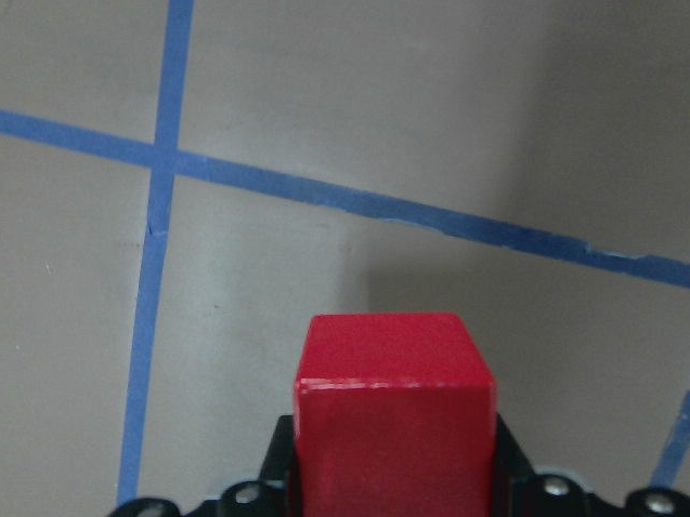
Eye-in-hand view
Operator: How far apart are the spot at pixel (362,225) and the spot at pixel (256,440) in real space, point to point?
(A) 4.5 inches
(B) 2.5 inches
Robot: (A)
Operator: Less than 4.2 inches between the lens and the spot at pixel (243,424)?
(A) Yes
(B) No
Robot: (B)
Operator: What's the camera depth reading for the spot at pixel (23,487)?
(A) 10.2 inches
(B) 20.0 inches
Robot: (A)
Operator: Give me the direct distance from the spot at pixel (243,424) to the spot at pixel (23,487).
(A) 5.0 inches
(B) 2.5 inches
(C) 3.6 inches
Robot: (A)
